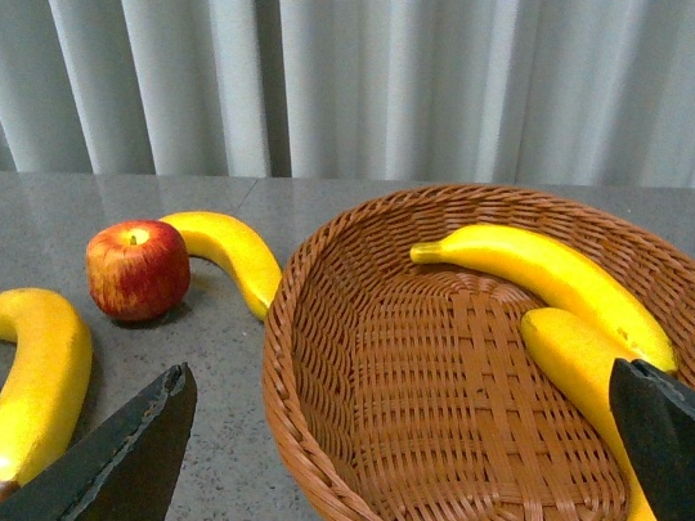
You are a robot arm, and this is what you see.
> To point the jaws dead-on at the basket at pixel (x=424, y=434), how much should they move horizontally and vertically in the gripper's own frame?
right: 0.034 metres, down: 0.149 metres
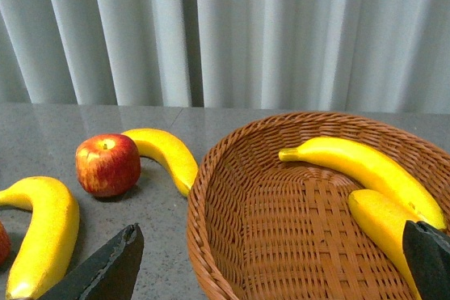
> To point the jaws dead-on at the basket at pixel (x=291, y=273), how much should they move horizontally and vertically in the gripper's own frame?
right: 0.037 metres, down: 0.149 metres
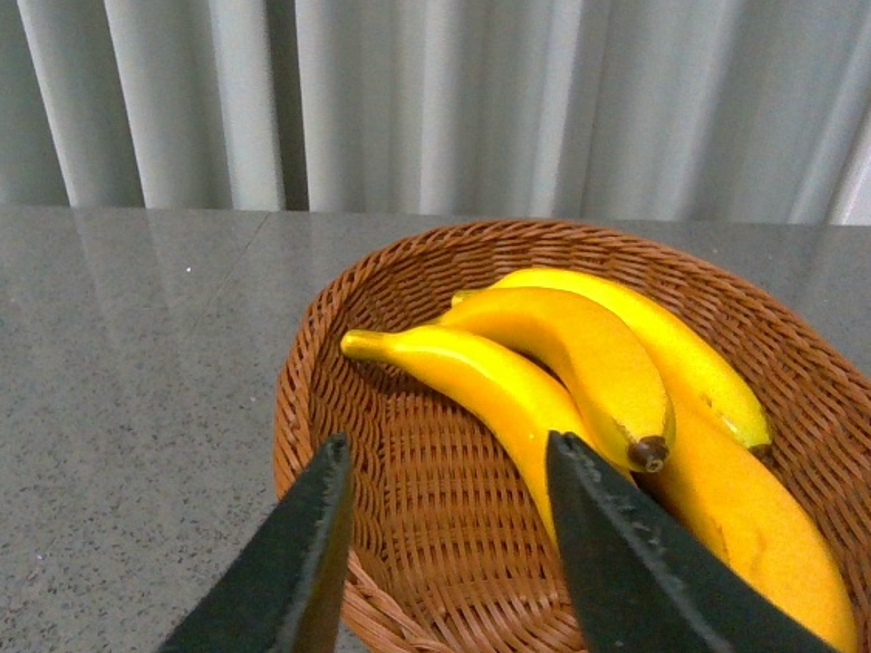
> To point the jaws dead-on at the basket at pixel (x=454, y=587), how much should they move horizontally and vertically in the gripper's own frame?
right: 0.023 metres, down: 0.150 metres
